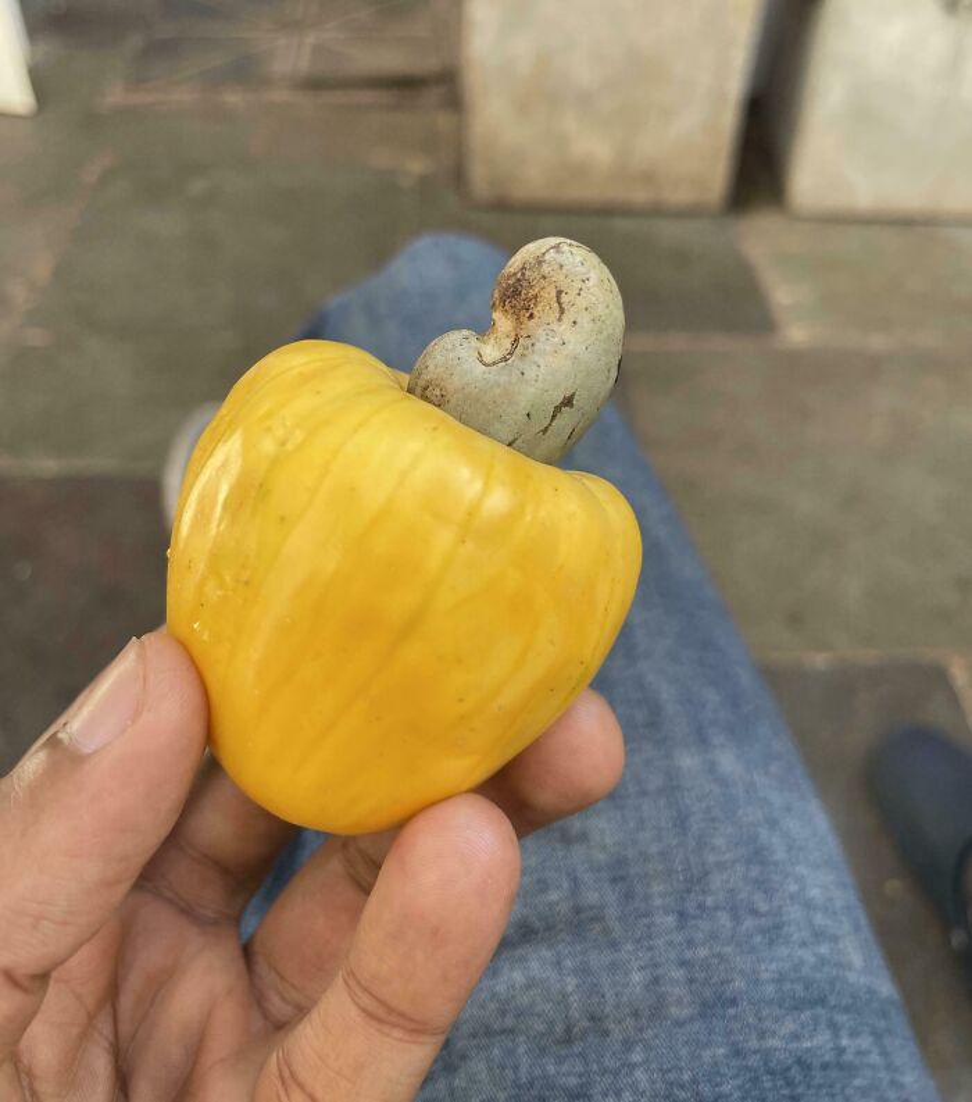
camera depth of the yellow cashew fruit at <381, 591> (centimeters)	19.9
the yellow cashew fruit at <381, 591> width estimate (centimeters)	5.9
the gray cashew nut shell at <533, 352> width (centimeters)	2.0
